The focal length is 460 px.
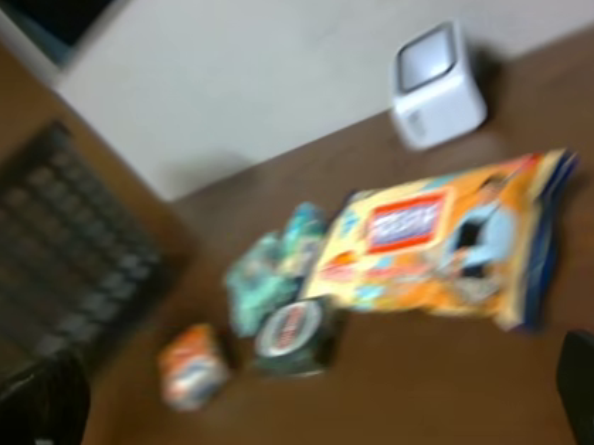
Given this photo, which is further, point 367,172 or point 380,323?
point 367,172

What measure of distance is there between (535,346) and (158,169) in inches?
36.19

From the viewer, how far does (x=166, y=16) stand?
2.390ft

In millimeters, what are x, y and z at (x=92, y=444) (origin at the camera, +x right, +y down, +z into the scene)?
(-217, 237, 501)

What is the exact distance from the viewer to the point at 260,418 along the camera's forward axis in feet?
1.199

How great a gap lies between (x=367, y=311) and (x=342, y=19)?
0.410 m

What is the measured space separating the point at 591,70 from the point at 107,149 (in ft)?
3.137

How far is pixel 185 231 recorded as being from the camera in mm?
854

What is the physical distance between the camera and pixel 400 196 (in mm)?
372

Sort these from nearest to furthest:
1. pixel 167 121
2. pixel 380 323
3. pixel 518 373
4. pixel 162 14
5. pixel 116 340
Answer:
1. pixel 518 373
2. pixel 380 323
3. pixel 116 340
4. pixel 162 14
5. pixel 167 121

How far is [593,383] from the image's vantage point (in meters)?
0.083

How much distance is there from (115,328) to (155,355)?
0.116m

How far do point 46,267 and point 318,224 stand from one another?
0.354m

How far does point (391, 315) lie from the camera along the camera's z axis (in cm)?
35.7

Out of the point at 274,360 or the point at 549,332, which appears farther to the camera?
the point at 274,360

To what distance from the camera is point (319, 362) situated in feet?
1.171

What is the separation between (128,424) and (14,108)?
0.765 m

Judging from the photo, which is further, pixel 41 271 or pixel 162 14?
pixel 162 14

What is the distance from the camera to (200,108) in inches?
33.18

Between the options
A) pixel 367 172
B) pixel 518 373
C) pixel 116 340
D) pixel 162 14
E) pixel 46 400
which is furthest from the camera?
pixel 162 14

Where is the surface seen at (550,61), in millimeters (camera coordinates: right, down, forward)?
(275, -174, 481)

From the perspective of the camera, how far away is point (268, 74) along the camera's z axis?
721mm

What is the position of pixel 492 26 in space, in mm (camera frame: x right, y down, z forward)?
(231, -232, 528)
